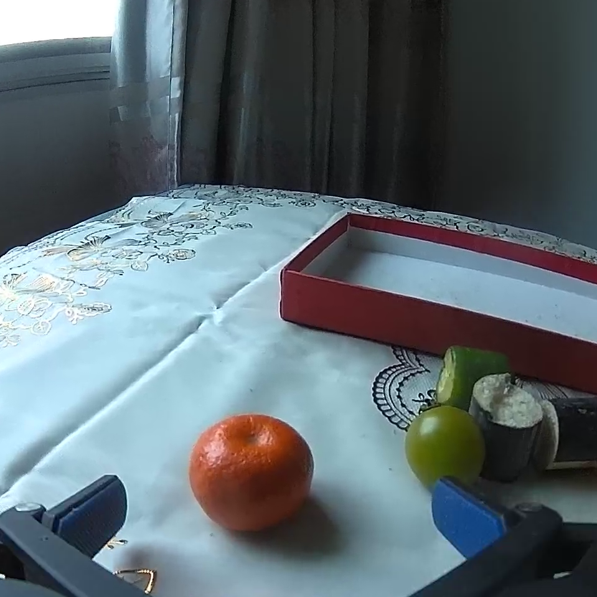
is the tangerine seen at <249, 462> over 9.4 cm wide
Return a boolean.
False
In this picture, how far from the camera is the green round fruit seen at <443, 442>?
About 17.0 cm.
